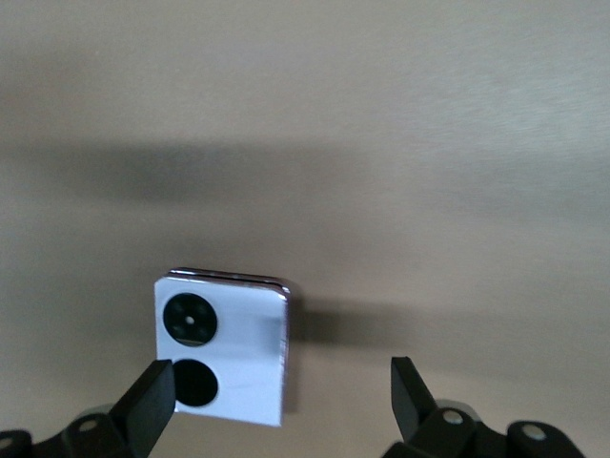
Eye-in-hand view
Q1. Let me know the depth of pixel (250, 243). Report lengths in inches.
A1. 7.9

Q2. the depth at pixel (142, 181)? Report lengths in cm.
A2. 20.1

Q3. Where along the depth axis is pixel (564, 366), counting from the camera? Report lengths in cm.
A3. 19.0

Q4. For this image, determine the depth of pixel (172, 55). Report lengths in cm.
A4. 18.4

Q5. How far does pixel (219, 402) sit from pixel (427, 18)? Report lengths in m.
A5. 0.222

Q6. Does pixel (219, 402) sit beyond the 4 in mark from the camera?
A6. yes

